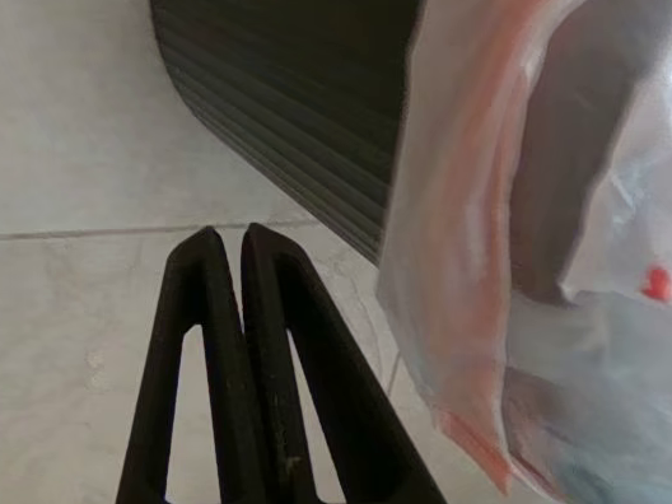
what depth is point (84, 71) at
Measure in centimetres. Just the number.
37.0
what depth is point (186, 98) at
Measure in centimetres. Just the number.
39.0
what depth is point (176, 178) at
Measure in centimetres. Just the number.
41.7
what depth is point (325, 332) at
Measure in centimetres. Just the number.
11.1
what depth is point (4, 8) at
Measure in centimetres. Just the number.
34.1
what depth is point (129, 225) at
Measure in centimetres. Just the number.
41.2
